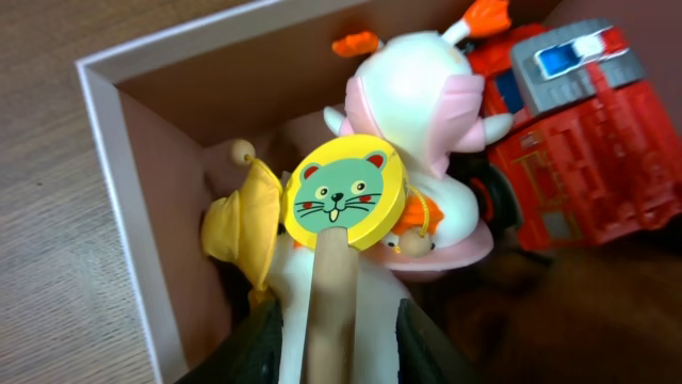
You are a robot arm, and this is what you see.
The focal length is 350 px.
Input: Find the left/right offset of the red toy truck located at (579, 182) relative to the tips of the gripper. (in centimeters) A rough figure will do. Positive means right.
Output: 8
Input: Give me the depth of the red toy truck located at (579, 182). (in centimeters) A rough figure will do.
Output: 11
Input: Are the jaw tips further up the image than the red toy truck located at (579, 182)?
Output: no
